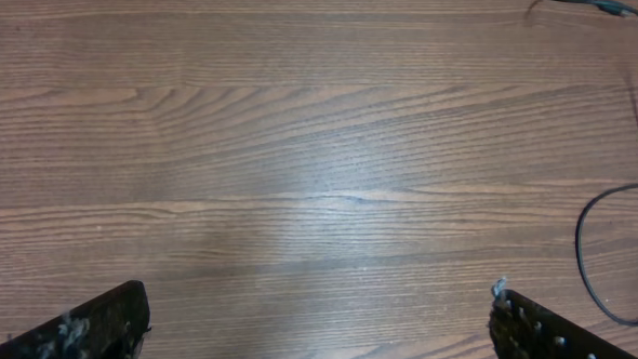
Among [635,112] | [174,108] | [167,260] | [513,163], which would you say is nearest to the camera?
[167,260]

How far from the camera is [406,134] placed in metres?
0.403

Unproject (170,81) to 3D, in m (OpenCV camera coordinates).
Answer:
(-0.162, -0.107, 0.385)

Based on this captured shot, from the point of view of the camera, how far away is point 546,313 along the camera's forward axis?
0.249 feet

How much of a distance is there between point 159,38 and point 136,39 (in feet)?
0.079

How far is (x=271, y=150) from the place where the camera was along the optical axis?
0.385 meters

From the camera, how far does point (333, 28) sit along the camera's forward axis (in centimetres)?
41.4

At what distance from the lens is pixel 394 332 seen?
0.369 meters

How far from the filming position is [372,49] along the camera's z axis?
0.414 m

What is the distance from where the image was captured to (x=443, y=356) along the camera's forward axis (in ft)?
1.215

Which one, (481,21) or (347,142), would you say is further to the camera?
(481,21)

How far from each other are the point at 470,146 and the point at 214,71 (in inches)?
12.02

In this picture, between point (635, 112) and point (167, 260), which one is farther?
point (635, 112)

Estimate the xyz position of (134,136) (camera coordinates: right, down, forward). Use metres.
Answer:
(-0.194, -0.045, 0.372)

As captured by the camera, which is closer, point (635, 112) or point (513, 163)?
point (513, 163)

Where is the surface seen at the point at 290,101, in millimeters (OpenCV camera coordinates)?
(-32, -88, 395)

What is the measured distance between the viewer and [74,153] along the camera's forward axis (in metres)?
0.364

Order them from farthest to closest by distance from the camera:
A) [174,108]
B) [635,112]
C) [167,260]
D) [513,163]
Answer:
[635,112]
[513,163]
[174,108]
[167,260]

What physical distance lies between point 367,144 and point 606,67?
1.107ft

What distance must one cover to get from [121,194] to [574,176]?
0.515 metres

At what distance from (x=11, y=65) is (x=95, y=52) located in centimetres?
8.3

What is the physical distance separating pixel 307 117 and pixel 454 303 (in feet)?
0.855

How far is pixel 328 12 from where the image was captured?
1.365 ft
